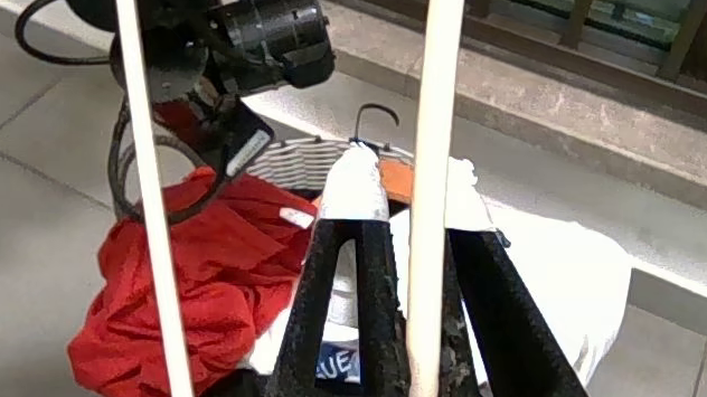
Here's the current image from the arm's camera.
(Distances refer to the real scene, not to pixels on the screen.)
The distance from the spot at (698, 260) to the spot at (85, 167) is 101.6 cm.
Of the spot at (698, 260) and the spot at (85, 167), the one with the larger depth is the spot at (85, 167).
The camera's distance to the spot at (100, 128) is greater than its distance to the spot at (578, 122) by 45.9 cm.
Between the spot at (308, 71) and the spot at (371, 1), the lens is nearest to the spot at (308, 71).
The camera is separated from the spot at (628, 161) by 89.3 cm.
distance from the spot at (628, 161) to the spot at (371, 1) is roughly 40.9 cm
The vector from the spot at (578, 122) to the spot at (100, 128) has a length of 89.9 cm.
